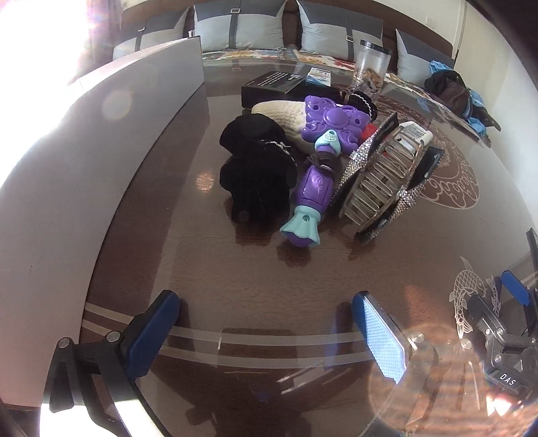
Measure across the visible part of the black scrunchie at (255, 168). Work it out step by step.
Actual span ≈ 4.8 cm
Opposite edges: (220, 168), (296, 169)
Span in the image = √((296 - 220)² + (169 - 168)²) = 76 px
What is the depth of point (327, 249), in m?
0.14
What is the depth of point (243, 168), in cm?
12.0
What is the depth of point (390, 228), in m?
0.15
